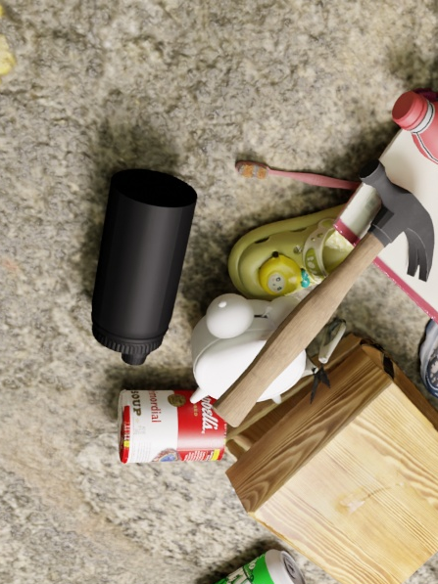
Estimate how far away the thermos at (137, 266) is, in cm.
94.3
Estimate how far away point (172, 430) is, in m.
1.026
